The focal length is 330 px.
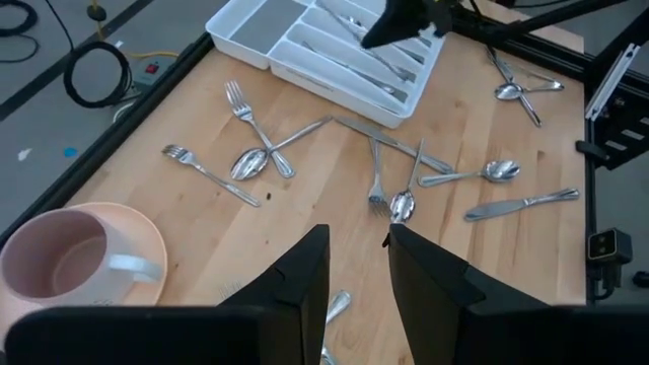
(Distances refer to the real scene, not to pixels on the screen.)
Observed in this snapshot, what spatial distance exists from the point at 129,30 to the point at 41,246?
1794 millimetres

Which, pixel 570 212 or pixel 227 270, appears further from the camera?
pixel 570 212

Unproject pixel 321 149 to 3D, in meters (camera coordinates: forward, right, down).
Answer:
(0.532, -0.008, -0.058)

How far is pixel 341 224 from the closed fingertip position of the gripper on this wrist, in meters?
0.37

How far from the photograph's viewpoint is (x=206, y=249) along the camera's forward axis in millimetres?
431

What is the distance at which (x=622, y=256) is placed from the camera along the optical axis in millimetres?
458

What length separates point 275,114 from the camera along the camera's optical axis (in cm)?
55.2

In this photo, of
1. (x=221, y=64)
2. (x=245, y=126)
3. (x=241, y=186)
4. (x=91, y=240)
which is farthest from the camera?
(x=221, y=64)

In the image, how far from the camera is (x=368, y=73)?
23.67 inches

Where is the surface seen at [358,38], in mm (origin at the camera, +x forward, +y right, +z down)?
(629, 61, -284)

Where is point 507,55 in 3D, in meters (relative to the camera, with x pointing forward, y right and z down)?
(0.720, 0.399, -0.289)

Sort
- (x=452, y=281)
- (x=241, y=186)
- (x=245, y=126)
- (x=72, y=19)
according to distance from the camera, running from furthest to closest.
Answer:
(x=72, y=19) → (x=245, y=126) → (x=241, y=186) → (x=452, y=281)

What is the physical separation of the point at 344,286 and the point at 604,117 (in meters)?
0.69

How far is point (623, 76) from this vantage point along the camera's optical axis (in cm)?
67.8

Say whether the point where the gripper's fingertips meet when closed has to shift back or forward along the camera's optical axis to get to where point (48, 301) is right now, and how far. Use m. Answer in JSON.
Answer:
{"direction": "forward", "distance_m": 0.190}

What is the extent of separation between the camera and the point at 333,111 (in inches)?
22.56

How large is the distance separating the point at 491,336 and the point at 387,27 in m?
0.48

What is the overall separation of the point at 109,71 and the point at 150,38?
0.33 m

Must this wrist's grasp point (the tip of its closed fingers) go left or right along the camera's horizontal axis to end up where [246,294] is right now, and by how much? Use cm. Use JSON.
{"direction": "left", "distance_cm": 2.5}

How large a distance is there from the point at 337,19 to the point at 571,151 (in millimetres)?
511

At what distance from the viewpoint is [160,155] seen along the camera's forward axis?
19.09 inches

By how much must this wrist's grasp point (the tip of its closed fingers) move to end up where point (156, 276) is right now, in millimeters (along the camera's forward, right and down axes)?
(257, -201, 83)

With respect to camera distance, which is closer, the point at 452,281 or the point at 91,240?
the point at 452,281

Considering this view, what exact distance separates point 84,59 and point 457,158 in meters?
1.75

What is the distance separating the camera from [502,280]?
47.1 centimetres

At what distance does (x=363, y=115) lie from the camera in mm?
574
